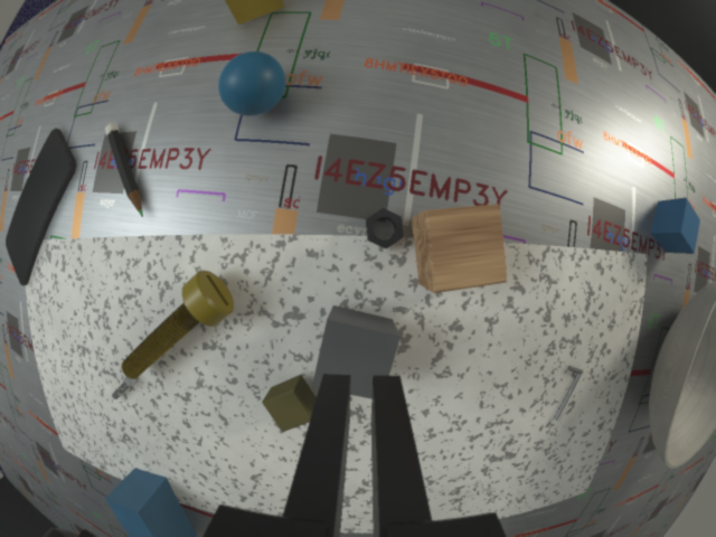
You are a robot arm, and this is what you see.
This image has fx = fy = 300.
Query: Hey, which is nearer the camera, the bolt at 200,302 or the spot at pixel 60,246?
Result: Should be the bolt at 200,302.
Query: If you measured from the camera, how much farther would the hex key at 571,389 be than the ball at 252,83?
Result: Just about 4.4 cm.
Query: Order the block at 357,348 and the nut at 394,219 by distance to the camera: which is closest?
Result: Looks like the block.
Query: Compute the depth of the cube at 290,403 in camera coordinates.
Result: 15.3 cm from the camera.
